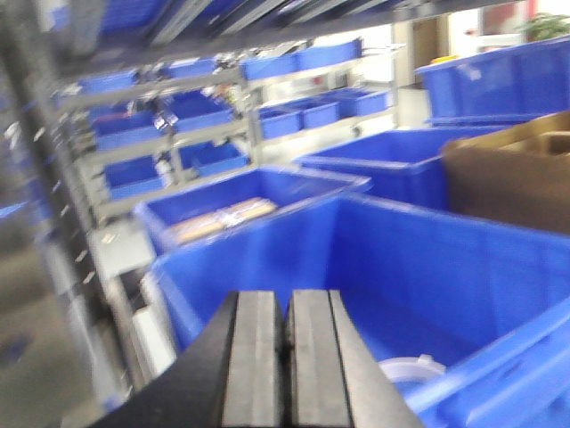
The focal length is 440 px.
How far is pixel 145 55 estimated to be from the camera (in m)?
0.881

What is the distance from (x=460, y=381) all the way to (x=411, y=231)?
1.063ft

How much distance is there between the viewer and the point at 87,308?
0.850 m

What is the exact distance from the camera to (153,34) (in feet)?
2.702

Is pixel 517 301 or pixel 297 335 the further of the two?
pixel 517 301

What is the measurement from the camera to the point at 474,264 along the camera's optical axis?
1.572 feet

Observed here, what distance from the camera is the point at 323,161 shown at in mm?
1041

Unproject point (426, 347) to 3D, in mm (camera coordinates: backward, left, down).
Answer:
(-527, -189, 182)

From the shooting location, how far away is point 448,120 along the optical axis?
4.218 ft

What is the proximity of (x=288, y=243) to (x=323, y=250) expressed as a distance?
0.207 ft

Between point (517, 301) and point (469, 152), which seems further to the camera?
point (469, 152)

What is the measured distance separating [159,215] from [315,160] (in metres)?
0.397

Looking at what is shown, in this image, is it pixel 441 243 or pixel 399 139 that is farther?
pixel 399 139

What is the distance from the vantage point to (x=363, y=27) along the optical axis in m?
1.098

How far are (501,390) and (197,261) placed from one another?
41.8 cm

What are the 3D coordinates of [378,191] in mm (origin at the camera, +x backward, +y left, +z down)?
(-857, -215, -9)

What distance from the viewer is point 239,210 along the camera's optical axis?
3.376 ft

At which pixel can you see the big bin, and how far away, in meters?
(401, 259), 0.599 meters
